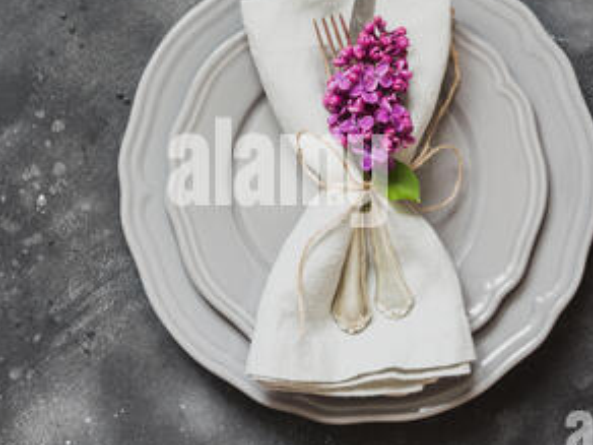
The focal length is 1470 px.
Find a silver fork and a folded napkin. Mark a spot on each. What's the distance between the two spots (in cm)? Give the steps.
Silver fork: at (358, 246), depth ≈ 87.1 cm
Folded napkin: at (409, 230), depth ≈ 86.8 cm
Difference in the image plane ≈ 3.1 cm
Depth difference = 87.1 − 86.8 = 0.3 cm
Straight-line distance = √(difference in the image plane² + depth difference²) = √(3.1² + 0.3²) = 3.1 cm
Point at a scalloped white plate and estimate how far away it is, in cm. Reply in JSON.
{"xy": [526, 74], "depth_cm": 89.6}
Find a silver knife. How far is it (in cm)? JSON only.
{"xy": [364, 3], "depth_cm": 86.5}
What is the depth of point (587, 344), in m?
0.930
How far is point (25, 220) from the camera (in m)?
0.938
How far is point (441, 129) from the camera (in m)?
0.901
